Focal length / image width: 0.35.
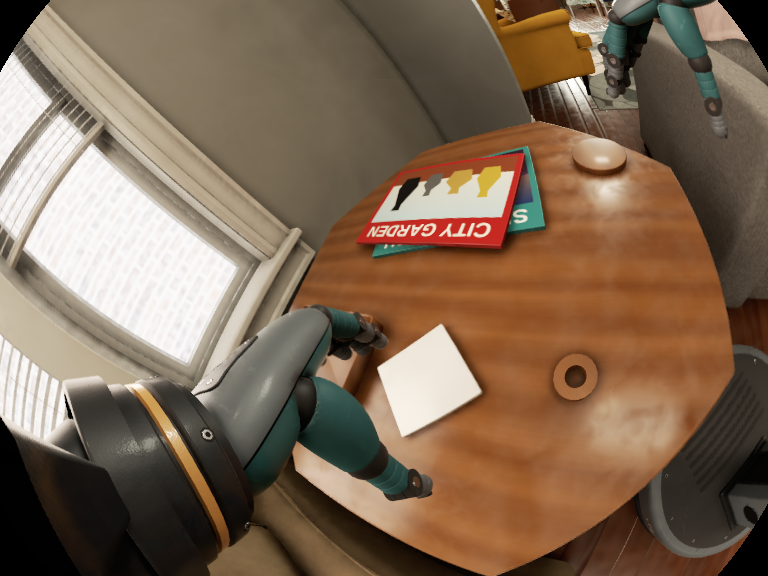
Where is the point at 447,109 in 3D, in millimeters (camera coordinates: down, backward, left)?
(-946, -1160, -337)

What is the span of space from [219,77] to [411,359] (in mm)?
856

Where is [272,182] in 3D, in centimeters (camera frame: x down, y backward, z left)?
(-29.5, -65.9, 31.2)

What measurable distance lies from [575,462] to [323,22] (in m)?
1.420

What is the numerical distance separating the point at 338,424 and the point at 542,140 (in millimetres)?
538

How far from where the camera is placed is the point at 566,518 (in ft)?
0.410

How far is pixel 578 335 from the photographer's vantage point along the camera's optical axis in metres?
0.212

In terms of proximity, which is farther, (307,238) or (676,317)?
(307,238)

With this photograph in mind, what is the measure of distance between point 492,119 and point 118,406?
153.0 cm

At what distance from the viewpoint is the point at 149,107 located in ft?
1.129

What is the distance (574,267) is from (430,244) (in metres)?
0.209

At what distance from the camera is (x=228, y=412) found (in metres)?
0.062

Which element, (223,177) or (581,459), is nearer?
(581,459)

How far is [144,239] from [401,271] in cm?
175.5

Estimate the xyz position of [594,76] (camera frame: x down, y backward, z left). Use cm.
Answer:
(-166.5, -112.7, -165.7)

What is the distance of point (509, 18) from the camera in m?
0.997

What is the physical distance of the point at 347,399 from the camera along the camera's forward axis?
9.7cm

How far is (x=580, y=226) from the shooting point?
264mm

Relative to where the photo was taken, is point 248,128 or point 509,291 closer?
point 509,291

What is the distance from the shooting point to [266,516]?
0.351 m

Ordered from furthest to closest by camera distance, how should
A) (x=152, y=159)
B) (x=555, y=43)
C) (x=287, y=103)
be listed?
(x=555, y=43) → (x=287, y=103) → (x=152, y=159)

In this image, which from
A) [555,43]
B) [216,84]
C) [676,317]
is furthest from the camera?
[555,43]

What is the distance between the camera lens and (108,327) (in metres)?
0.399
